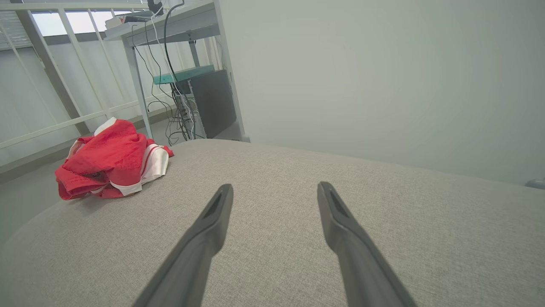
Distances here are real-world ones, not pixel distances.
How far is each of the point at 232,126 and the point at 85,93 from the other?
1.545m

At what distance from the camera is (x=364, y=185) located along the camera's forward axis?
0.317 meters

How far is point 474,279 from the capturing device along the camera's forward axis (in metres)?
0.177

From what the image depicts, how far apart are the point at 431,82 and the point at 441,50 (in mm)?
73

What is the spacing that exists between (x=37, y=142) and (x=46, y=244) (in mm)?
2377

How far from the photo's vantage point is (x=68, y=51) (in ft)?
6.091

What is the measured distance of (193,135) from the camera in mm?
1708

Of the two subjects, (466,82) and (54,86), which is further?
(54,86)

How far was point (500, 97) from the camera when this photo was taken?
454mm

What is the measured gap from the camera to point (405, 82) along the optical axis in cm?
54.6

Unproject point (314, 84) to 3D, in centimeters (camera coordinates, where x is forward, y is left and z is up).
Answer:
(68.5, -14.0, 28.0)

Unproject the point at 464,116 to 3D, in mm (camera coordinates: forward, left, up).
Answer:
(509, -484, 134)

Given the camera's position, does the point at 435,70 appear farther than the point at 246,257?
Yes

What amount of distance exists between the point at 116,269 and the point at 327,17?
0.721 m

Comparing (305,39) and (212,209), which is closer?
(212,209)

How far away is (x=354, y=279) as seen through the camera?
0.210 ft

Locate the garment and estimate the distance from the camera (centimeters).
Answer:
(110, 160), 33.9 centimeters

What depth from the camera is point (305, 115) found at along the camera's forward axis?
2.484ft
